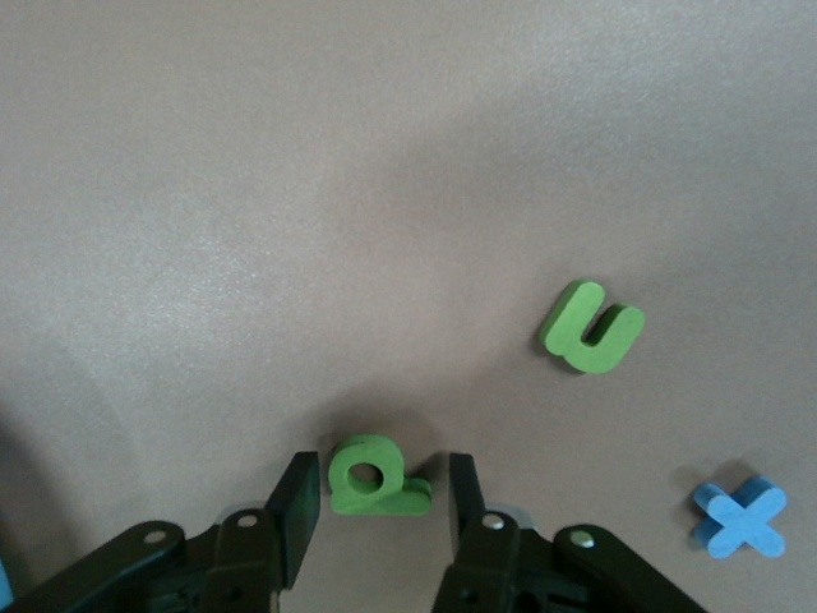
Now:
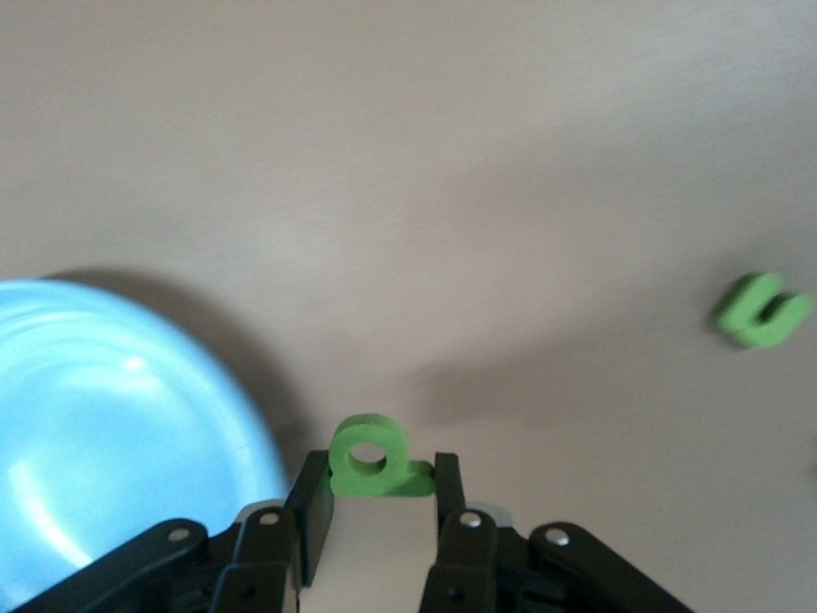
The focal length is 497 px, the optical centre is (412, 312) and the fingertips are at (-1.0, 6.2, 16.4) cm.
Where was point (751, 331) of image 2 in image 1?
[579, 353]
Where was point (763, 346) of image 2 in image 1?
[595, 372]
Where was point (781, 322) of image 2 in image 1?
[612, 342]
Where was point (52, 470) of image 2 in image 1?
out of view
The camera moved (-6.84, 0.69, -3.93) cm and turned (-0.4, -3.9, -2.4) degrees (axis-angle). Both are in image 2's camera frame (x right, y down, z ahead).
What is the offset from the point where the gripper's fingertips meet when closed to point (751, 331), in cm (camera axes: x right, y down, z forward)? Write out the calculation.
Match in image 1: (579, 353)
Lens distortion: small
Without the rotation = (579, 353) rotated by (0.4, 3.9, 2.4) degrees = (616, 358)
Shift in x = 616 - 751 = -135 px
Pixels from centre = 616 - 412 = 204 px
Depth = (focal length * move right - pixels from centre * move ahead) / shift = (497 * (-6.84) - 204 * (-3.93)) / (-135) = (-3399.48 - (-801.72)) / (-135) = -2597.76 / (-135) = 19.2 cm
Right of the camera = (x - centre x) * depth / focal length = (751 - 412) * 19.2 / 497 = 13.1 cm
Down from the camera = (y - centre y) * depth / focal length = (331 - 312) * 19.2 / 497 = 0.7 cm
Offset = (right, down, depth) - fingertips = (13.1, 0.7, 19.2) - (-1.0, 6.2, 16.4) = (14.1, -5.5, 2.8) cm
Between the fingers? no
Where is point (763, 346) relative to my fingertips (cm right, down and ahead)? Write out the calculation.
Match in image 1: (595, 372)
Lens distortion: small
Without the rotation = (595, 372) rotated by (0.4, 3.9, 2.4) degrees = (632, 379)
Shift in x = 632 - 763 = -131 px
Pixels from centre = 632 - 412 = 220 px
Depth = (focal length * move right - pixels from centre * move ahead) / shift = (497 * (-6.84) - 220 * (-3.93)) / (-131) = (-3399.48 - (-864.6)) / (-131) = -2534.88 / (-131) = 19.4 cm
Right of the camera ≈ 13.9 cm
Down from the camera ≈ 1.4 cm
Offset = (right, down, depth) - fingertips = (13.9, 1.4, 19.4) - (-1.0, 6.2, 16.4) = (14.9, -4.8, 3.0) cm
Between the fingers? no
